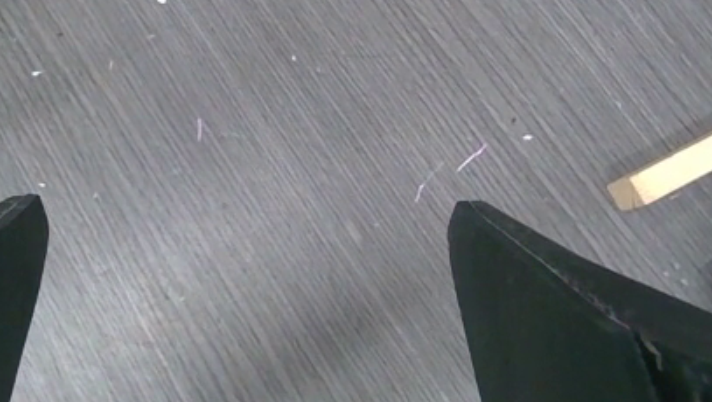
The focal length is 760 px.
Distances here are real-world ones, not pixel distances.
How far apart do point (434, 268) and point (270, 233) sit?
68 mm

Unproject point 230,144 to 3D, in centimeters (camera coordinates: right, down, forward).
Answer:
(-5.3, -2.4, 31.6)

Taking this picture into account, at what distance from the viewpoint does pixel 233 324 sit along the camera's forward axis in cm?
30.7

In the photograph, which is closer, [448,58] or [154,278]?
[154,278]

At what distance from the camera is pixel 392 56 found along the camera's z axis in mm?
327

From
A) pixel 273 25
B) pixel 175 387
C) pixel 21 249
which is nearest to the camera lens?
pixel 21 249

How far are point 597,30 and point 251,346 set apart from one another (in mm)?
199

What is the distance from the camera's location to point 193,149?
1.030ft

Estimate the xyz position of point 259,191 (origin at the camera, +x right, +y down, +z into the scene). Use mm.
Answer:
(-41, -4, 314)

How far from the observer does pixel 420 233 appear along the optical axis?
12.52 inches

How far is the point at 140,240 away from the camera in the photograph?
308 mm

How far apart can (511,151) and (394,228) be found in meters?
0.059

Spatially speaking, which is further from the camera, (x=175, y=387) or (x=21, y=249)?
(x=175, y=387)

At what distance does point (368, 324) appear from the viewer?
31.2cm

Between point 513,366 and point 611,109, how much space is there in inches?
9.27

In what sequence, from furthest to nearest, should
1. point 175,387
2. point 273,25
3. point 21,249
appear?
point 273,25 → point 175,387 → point 21,249

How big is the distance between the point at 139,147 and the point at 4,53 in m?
0.075

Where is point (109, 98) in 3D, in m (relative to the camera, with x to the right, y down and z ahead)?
(-0.106, -0.044, 0.314)

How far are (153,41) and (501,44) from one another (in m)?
0.151

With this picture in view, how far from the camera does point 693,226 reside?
12.89 inches

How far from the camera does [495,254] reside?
0.127m

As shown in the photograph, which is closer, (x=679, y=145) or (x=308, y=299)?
(x=308, y=299)

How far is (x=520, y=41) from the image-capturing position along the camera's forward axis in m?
0.332
